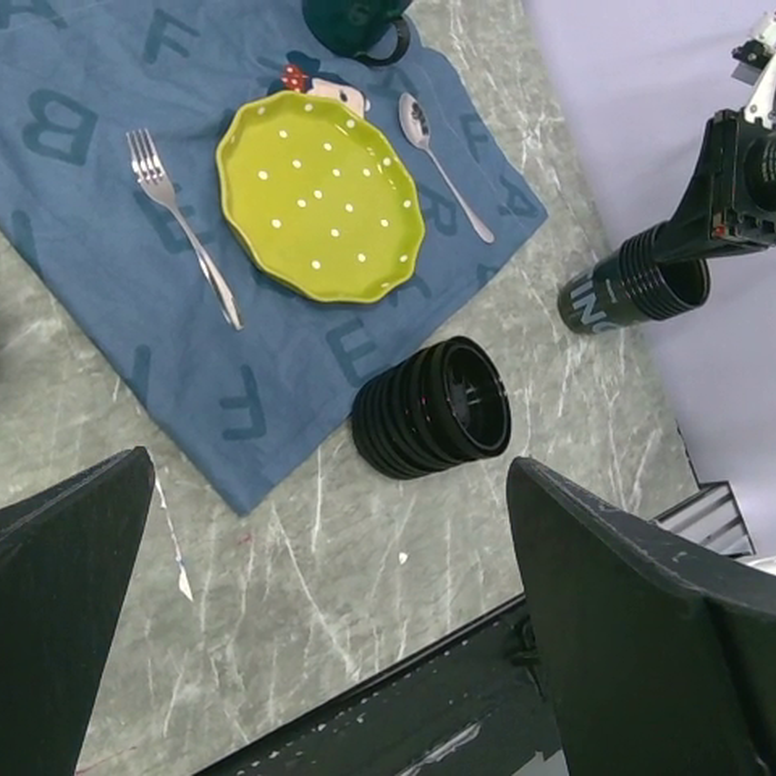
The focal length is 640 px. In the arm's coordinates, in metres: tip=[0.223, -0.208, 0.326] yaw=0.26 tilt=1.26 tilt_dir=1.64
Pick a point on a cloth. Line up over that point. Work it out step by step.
Cloth: at (25, 89)
Where the gripper would land: (92, 551)
Gap right in the picture ≈ -0.093 m
Gap up in the picture ≈ 0.312 m
Picture right, in the arm's axes = (cos(yaw), sin(yaw)) = (cos(0.26), sin(0.26)) = (0.966, 0.257)
Picture up, in the arm's axes = (-sin(yaw), cos(yaw)) = (-0.257, 0.966)
Move = gap right · picture right + gap up · picture up = -0.093 · (0.966, 0.257) + 0.312 · (-0.257, 0.966) = (-0.170, 0.277) m
Target = tip + move = (0.223, -0.208) + (-0.170, 0.277) = (0.053, 0.069) m
Length of the move = √((-0.170)² + 0.277²) = 0.325 m
Lined up to begin with (within 0.02 m)? 0.325 ≥ 0.02, so no
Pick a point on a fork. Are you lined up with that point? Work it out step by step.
Fork: at (147, 165)
Where the gripper would land: (92, 551)
Gap right in the picture ≈ -0.002 m
Gap up in the picture ≈ 0.285 m
Picture right, in the arm's axes = (cos(yaw), sin(yaw)) = (cos(0.26), sin(0.26)) = (0.966, 0.257)
Picture up, in the arm's axes = (-sin(yaw), cos(yaw)) = (-0.257, 0.966)
Move = gap right · picture right + gap up · picture up = -0.002 · (0.966, 0.257) + 0.285 · (-0.257, 0.966) = (-0.075, 0.275) m
Target = tip + move = (0.223, -0.208) + (-0.075, 0.275) = (0.148, 0.067) m
Length of the move = √((-0.075)² + 0.275²) = 0.285 m
Lined up (within 0.02 m)? 0.285 ≥ 0.02, so no
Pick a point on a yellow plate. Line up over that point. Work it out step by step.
Yellow plate: at (319, 201)
Where the gripper would land: (92, 551)
Gap right in the picture ≈ 0.142 m
Gap up in the picture ≈ 0.303 m
Picture right, in the arm's axes = (cos(yaw), sin(yaw)) = (cos(0.26), sin(0.26)) = (0.966, 0.257)
Picture up, in the arm's axes = (-sin(yaw), cos(yaw)) = (-0.257, 0.966)
Move = gap right · picture right + gap up · picture up = 0.142 · (0.966, 0.257) + 0.303 · (-0.257, 0.966) = (0.059, 0.329) m
Target = tip + move = (0.223, -0.208) + (0.059, 0.329) = (0.282, 0.121) m
Length of the move = √(0.059² + 0.329²) = 0.334 m
Lined up to begin with (within 0.02 m)? 0.334 ≥ 0.02, so no
